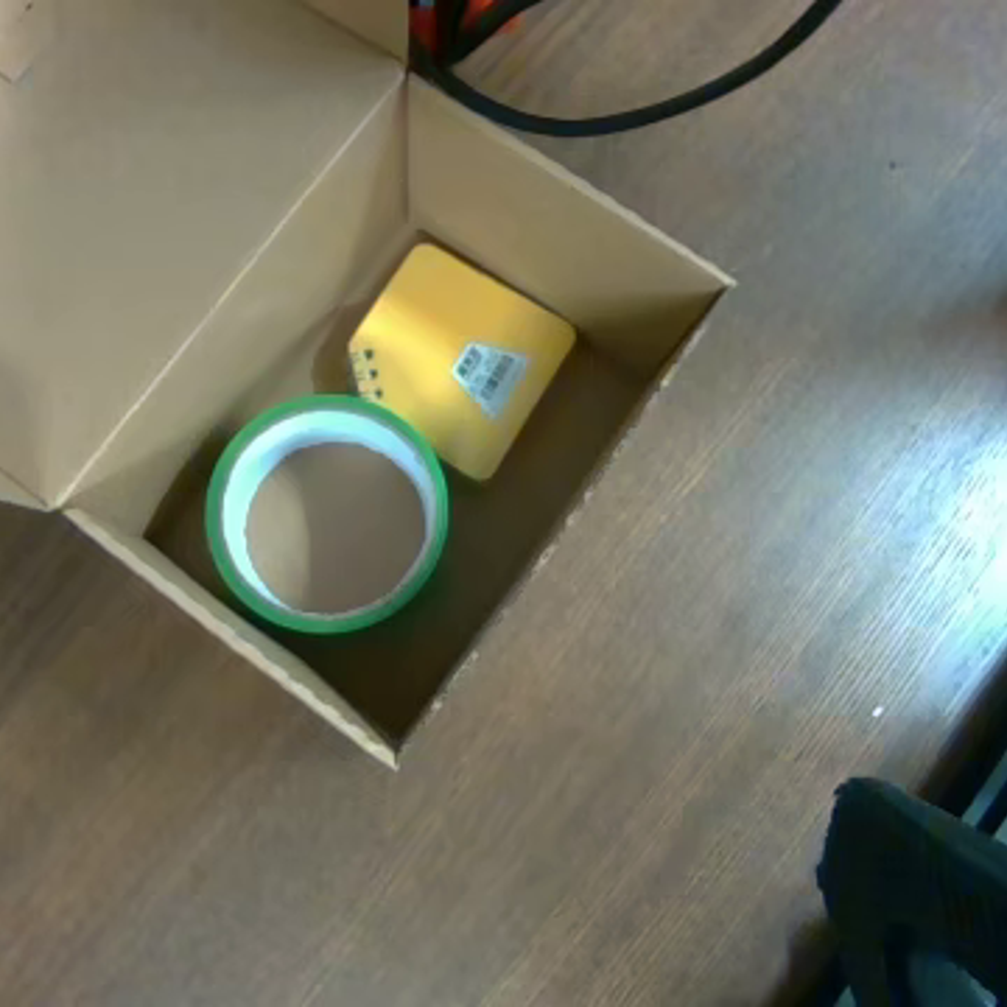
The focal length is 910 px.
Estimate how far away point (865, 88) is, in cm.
41.8
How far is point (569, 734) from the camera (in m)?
0.37
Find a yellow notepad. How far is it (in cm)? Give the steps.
Position in the image: (457, 348)
Edges: (373, 309), (532, 408)
Span in pixels = √((532 − 373)² + (408 − 309)²) = 187 px
True span ≈ 7.9 cm
Depth = focal length × true span / span in pixels = 910 × 7.9 / 187 = 38.4 cm
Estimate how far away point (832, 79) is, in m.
0.42
